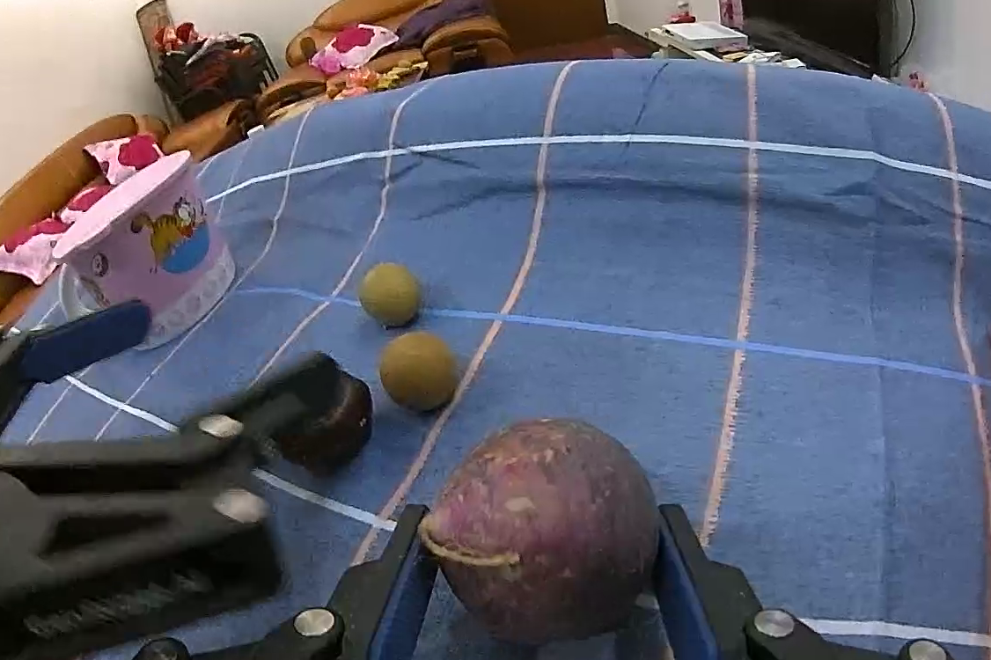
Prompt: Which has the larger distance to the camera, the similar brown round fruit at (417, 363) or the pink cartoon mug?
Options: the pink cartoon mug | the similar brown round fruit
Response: the pink cartoon mug

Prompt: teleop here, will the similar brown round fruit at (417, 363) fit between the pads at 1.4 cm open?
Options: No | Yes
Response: No

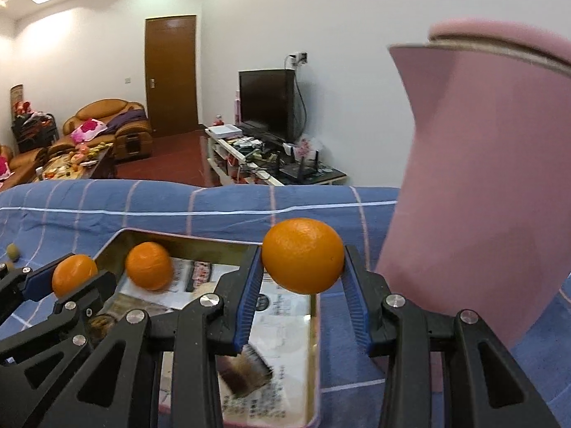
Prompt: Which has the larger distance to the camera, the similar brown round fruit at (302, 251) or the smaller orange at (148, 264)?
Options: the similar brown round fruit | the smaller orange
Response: the smaller orange

